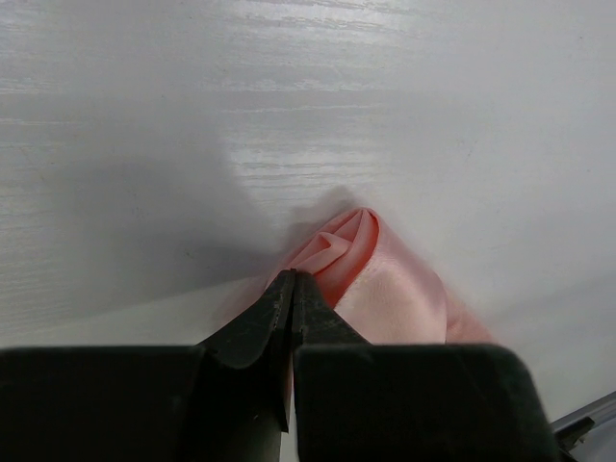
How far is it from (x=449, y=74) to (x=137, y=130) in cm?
11.0

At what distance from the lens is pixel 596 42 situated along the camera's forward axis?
0.531 ft

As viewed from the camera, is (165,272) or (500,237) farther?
(500,237)

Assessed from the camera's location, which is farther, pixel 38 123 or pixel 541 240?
pixel 541 240

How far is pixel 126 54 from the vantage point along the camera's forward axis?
95 mm

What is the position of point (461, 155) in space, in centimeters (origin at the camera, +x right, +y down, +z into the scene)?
(6.6, -3.5, 16.4)

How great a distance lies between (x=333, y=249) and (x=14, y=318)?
0.11m

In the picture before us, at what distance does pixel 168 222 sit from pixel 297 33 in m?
0.07

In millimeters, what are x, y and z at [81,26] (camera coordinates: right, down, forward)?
(-54, -50, 88)

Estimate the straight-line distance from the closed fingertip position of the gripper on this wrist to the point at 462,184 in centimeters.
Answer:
8.9

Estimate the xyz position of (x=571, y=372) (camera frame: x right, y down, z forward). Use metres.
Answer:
(0.284, 0.148, 0.406)

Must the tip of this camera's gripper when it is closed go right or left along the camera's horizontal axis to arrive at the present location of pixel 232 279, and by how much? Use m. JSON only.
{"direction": "left", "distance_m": 0.025}

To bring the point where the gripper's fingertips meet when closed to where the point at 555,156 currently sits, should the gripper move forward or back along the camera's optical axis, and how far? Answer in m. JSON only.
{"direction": "forward", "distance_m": 0.043}

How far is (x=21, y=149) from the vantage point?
0.315 feet

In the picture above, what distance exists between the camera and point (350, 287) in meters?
0.14

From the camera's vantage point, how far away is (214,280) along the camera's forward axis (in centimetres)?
14.4

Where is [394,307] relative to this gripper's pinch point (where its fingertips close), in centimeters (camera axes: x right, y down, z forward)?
(4.3, 1.5, 1.6)

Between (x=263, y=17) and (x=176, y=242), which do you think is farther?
(x=176, y=242)

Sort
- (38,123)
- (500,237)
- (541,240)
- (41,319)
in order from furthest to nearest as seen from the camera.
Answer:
(541,240) > (500,237) > (41,319) > (38,123)

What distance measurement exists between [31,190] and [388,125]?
0.12 meters

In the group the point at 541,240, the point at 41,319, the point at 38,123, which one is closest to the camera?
the point at 38,123

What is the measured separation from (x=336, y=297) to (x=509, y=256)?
5.39 inches

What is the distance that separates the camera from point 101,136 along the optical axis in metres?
0.10

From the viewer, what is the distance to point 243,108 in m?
0.11

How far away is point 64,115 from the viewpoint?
9.6cm

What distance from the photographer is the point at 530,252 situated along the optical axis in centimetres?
23.2

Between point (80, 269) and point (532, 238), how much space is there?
0.23 metres
